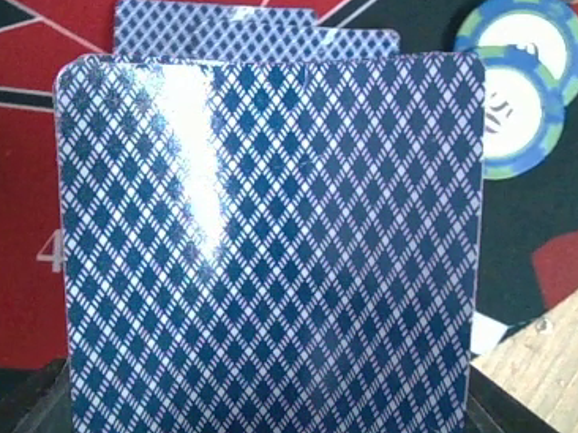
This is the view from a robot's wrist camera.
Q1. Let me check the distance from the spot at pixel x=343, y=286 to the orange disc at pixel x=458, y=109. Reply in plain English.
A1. This image doesn't seem to have an orange disc in it.

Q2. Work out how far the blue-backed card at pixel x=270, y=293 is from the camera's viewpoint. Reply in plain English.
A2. The range from the camera to the blue-backed card at pixel x=270, y=293 is 7.3 cm.

